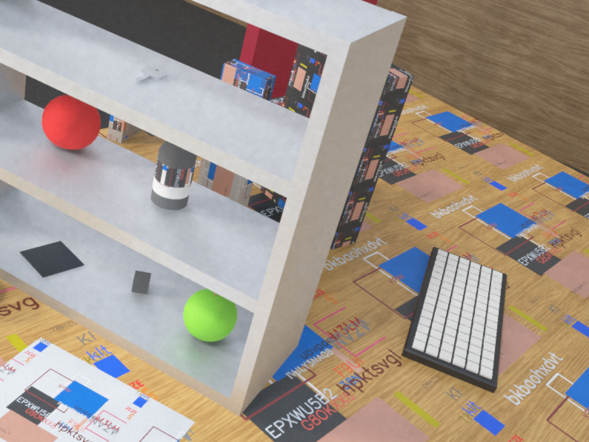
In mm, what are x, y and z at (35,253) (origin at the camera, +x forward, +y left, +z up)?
(937, 335, -42)

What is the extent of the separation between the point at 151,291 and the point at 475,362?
44.2cm

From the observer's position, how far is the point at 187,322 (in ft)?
2.814

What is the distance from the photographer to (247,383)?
2.586 feet

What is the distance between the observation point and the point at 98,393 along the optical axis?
2.592ft

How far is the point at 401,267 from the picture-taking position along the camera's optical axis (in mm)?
1168

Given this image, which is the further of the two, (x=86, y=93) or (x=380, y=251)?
(x=380, y=251)

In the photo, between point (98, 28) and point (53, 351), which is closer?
point (53, 351)

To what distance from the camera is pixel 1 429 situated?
720 mm

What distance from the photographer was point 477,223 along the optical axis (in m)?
1.369

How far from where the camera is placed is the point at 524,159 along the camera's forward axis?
1.718 metres

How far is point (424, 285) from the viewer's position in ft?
3.655

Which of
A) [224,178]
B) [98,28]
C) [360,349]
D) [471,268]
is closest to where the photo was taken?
[98,28]

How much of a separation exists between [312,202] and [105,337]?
13.07 inches

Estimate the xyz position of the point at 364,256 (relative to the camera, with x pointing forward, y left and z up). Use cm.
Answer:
(116.7, -11.4, -5.8)

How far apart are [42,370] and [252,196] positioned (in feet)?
1.744

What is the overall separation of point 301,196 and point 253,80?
23.96 inches

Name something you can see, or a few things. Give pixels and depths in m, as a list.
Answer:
- tile [52, 259]: 0.935 m
- block [141, 282]: 0.915 m
- bottle [172, 176]: 0.820 m
- keyboard [458, 320]: 1.057 m
